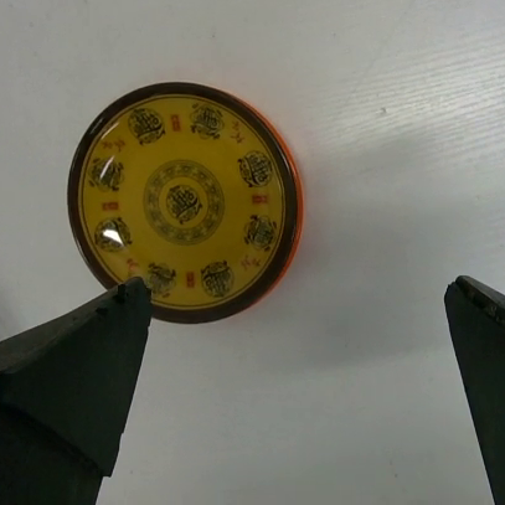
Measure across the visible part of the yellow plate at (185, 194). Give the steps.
Real size: about 14.9 cm
Opposite edges: (83, 139), (288, 262)
Size in pixels = sqrt((288 - 83)^2 + (262 - 139)^2) = 239 px
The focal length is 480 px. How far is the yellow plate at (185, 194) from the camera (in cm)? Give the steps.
Distance = focal length * real size / size in pixels = 480 * 14.9 / 239 = 29.9 cm
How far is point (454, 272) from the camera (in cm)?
28.8
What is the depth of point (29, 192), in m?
0.34
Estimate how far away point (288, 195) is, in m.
0.29
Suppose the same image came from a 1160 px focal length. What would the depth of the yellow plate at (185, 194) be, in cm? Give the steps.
Distance = focal length * real size / size in pixels = 1160 * 14.9 / 239 = 72.3 cm
